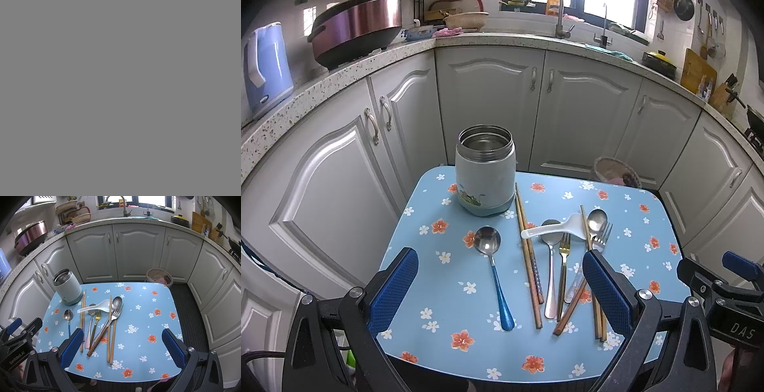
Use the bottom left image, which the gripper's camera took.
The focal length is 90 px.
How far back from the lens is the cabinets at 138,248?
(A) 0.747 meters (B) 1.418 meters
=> (A) 0.747 meters
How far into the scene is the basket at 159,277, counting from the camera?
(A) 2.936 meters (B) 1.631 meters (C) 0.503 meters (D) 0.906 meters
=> (D) 0.906 meters
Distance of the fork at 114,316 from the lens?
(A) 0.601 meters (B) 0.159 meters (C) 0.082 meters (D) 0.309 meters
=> (D) 0.309 meters
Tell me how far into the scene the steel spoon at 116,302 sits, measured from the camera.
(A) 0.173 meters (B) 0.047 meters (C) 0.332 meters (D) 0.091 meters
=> (C) 0.332 meters
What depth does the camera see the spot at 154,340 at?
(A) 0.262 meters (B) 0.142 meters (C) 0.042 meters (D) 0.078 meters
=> (A) 0.262 meters
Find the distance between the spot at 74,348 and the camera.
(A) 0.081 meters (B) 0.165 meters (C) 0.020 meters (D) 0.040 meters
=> (A) 0.081 meters
